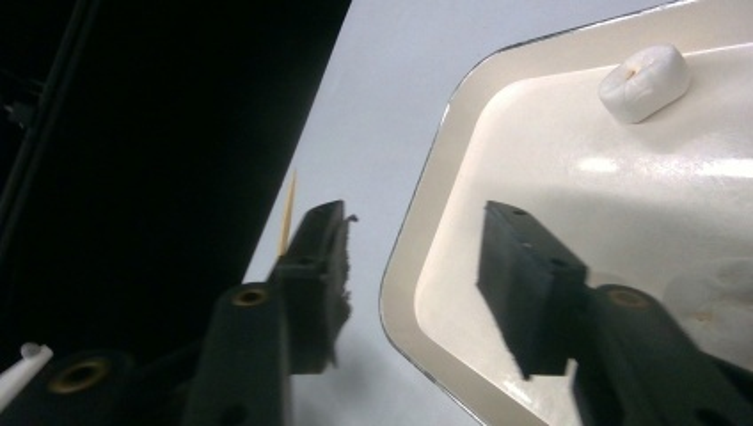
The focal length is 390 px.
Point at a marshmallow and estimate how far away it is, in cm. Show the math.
Pixel: (645, 82)
Endpoints: (628, 57), (660, 106)
Apparent span = √((660 − 628)² + (106 − 57)²) = 59 px
True span ≈ 2.0 cm
Depth = focal length × true span ÷ apparent span = 390 × 2.0 ÷ 59 = 13.2 cm
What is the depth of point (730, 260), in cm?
10.4
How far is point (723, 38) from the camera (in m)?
0.119
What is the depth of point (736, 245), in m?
0.104
